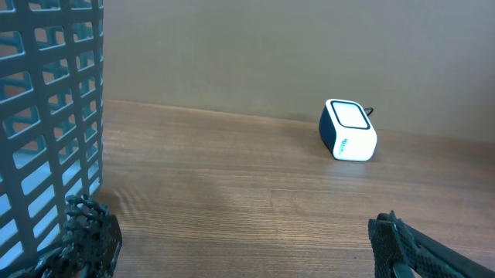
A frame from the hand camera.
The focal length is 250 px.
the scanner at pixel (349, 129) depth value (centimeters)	49
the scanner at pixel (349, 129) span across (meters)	0.12
